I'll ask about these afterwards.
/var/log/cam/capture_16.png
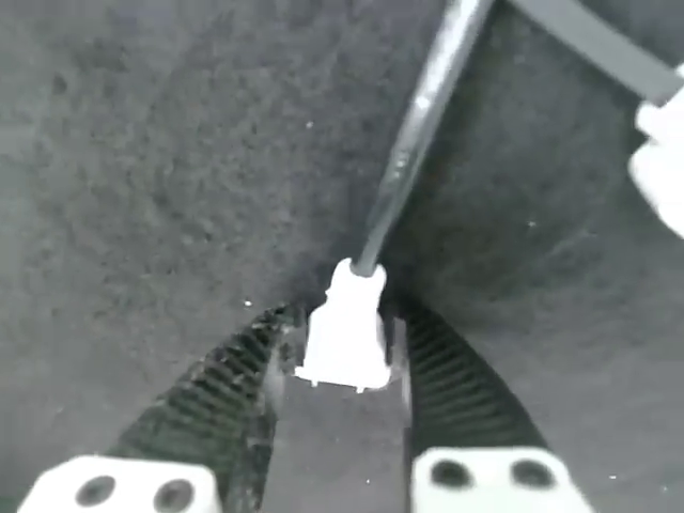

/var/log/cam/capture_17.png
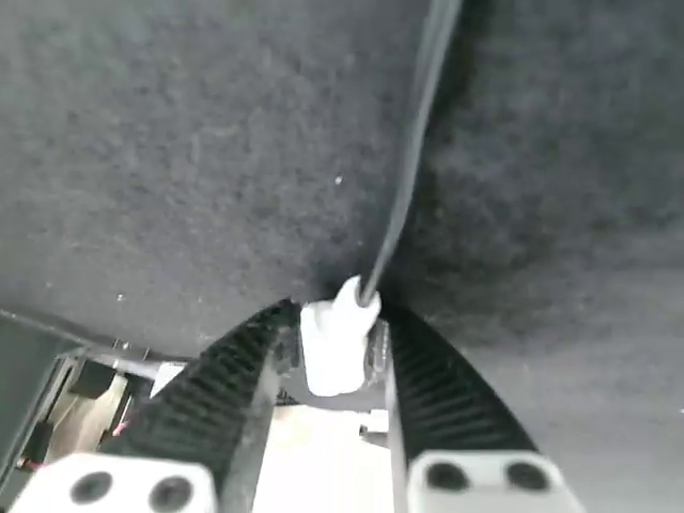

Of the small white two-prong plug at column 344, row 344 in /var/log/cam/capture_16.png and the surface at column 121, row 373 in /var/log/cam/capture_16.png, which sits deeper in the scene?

the surface at column 121, row 373 in /var/log/cam/capture_16.png

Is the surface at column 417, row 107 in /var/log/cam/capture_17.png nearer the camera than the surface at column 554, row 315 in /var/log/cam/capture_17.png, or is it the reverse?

the surface at column 417, row 107 in /var/log/cam/capture_17.png

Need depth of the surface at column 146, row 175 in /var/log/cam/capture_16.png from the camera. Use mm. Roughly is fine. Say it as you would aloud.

one hundred two millimetres

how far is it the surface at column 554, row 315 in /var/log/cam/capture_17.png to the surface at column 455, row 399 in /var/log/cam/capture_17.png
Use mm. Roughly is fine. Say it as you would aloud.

forty-one millimetres

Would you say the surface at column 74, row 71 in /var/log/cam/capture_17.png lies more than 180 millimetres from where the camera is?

no

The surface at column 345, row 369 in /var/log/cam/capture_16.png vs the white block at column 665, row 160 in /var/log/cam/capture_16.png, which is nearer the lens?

the white block at column 665, row 160 in /var/log/cam/capture_16.png

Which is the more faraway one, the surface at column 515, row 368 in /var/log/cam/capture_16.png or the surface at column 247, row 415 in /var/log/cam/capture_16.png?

the surface at column 515, row 368 in /var/log/cam/capture_16.png

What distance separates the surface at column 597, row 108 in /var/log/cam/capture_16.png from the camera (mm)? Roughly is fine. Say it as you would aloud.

eighty-four millimetres

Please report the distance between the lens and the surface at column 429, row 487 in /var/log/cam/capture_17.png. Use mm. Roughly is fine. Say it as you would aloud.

seventy-five millimetres

